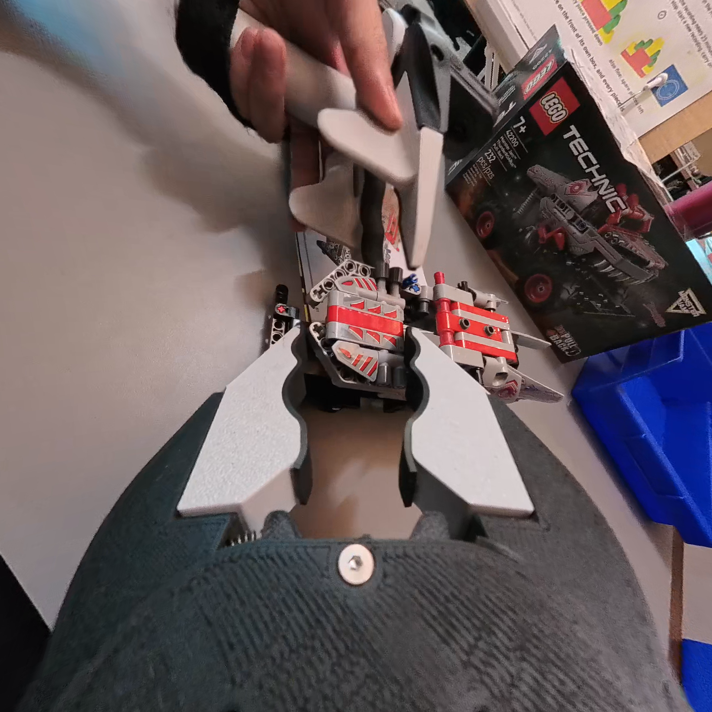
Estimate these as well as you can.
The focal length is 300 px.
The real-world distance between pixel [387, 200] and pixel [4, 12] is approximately 0.251 m.
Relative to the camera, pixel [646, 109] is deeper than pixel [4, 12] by 0.159 m.
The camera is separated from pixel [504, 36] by 0.344 m.
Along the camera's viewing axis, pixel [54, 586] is 0.109 m out.
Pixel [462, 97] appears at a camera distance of 0.202 m.
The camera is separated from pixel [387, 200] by 0.271 m.
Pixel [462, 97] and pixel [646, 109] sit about 0.286 m from each other.
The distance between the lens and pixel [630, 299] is 0.298 m.
